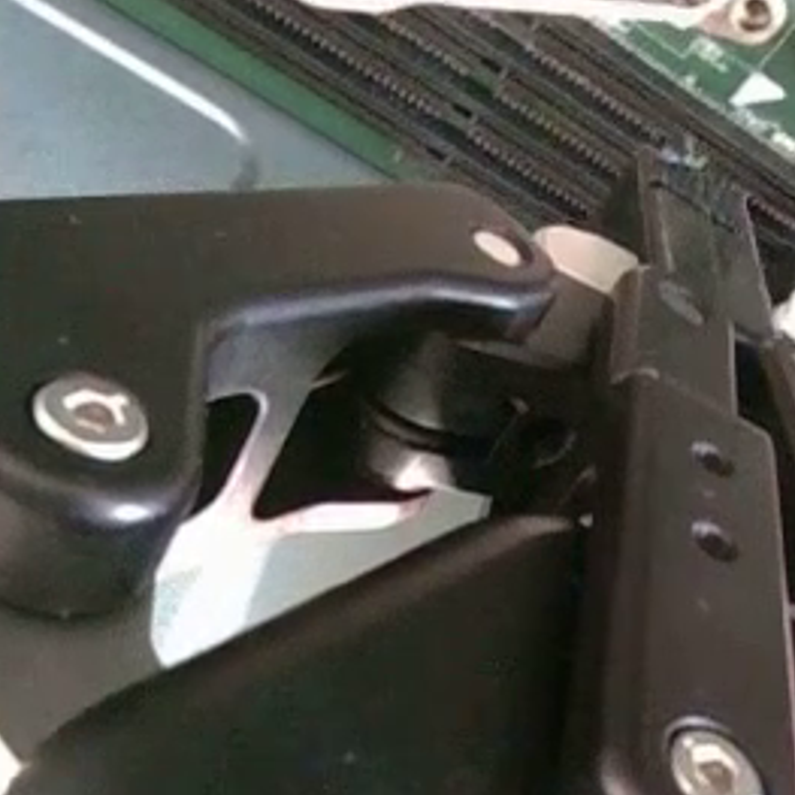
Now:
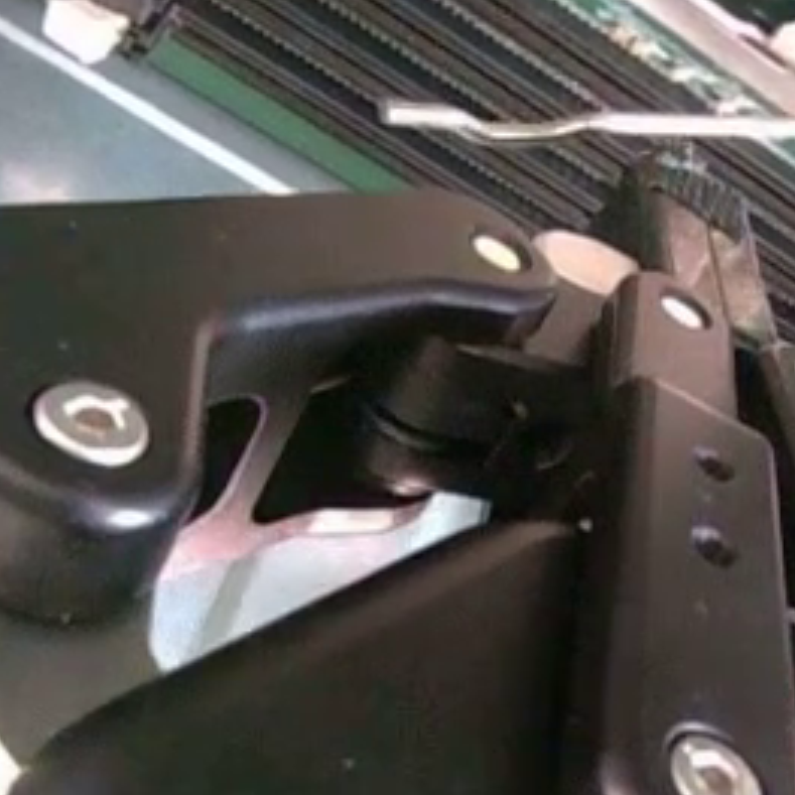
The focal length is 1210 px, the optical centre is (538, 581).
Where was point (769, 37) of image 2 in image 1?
out of view
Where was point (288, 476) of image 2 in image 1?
on the gripper
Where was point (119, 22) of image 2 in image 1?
out of view
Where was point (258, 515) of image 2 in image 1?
on the gripper
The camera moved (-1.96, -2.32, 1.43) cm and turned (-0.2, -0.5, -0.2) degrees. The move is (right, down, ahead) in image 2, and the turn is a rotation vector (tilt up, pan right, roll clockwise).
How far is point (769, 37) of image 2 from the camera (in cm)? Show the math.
Match in image 1: out of view, so can't triangulate
Depth by eye ≈ 15.7 cm
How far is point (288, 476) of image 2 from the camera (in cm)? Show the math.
Match in image 1: it moves with the camera, so can't triangulate
Depth by eye ≈ 10.3 cm
